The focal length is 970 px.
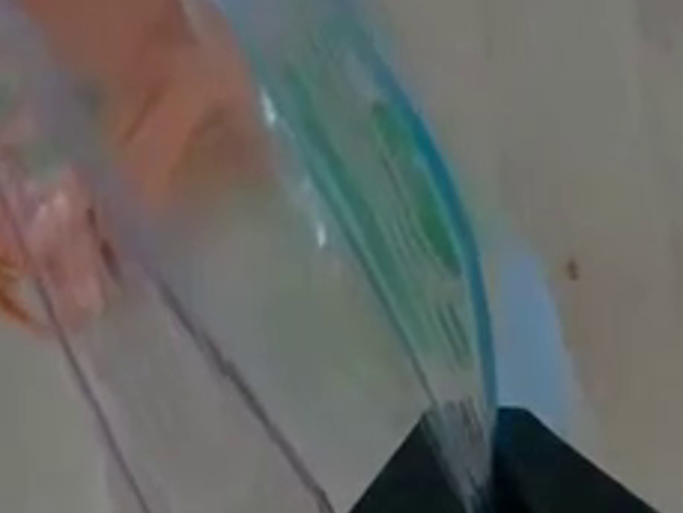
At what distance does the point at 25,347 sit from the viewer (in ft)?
1.00

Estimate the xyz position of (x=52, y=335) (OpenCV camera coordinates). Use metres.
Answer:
(-0.089, 0.024, 0.302)

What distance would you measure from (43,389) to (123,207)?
62mm

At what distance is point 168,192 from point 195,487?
89 mm

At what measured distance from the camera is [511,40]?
10.96 inches

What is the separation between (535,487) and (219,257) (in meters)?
0.22

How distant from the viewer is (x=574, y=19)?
0.28 metres

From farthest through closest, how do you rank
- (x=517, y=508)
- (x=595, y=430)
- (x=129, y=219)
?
(x=129, y=219)
(x=595, y=430)
(x=517, y=508)

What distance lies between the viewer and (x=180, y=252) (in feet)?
0.96

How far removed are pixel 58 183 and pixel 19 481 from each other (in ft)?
0.31

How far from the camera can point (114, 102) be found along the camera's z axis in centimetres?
29.4

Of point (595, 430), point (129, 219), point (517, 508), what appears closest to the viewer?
point (517, 508)

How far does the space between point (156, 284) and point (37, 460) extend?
6.7 centimetres

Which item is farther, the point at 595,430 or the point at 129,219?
the point at 129,219

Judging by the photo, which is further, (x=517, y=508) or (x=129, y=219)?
(x=129, y=219)

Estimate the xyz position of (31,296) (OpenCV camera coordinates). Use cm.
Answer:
(-9.5, 1.3, 30.3)

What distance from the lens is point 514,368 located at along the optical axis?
276 millimetres

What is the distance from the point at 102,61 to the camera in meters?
0.30

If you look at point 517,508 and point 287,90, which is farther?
point 287,90

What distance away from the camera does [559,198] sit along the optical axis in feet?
0.90

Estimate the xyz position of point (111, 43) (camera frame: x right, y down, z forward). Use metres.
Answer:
(-0.069, -0.064, 0.295)

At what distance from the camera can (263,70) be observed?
0.29 meters

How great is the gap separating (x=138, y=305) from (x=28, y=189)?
1.95 inches
